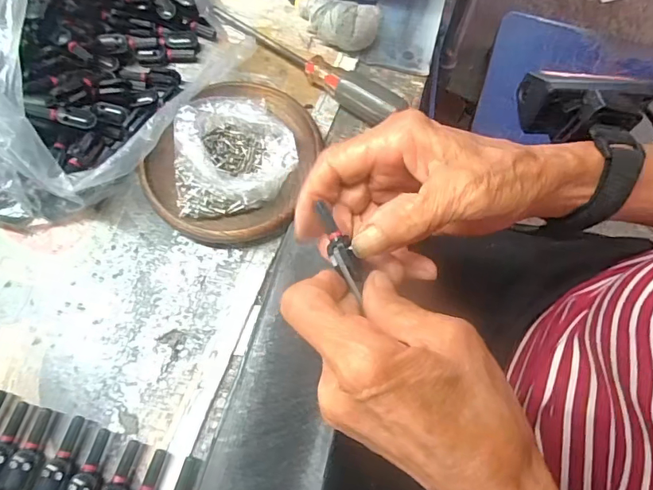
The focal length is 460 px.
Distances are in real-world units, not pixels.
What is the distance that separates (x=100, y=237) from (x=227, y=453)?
0.158 metres

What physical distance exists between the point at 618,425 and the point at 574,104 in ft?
0.573

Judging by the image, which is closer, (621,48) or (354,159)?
(354,159)

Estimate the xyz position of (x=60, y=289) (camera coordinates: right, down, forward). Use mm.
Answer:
(-163, 27, 284)

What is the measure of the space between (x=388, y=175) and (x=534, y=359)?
185 millimetres

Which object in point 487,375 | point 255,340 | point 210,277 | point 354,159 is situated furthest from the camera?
point 210,277

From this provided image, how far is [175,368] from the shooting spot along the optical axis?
26.4 centimetres

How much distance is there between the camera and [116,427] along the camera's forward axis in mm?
251

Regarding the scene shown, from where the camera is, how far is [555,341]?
31.3cm

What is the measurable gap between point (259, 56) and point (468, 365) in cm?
27.7

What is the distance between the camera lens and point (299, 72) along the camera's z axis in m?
0.342

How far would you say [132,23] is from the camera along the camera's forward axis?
1.117 feet

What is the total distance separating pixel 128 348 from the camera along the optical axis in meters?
0.269

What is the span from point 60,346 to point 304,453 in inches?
6.08

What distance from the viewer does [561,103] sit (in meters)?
0.260

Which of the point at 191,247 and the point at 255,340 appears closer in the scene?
the point at 255,340

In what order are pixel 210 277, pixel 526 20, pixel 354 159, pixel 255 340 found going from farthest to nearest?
pixel 526 20
pixel 210 277
pixel 255 340
pixel 354 159

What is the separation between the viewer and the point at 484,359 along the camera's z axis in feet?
0.575

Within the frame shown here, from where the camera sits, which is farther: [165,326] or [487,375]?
[165,326]

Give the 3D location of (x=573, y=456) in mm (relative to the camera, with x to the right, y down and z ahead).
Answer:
(138, 119, 260)

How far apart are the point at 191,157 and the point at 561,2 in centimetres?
136.2

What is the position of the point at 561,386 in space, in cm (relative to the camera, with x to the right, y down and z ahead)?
(14.3, 8.5, 28.1)

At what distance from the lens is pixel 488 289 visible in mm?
377
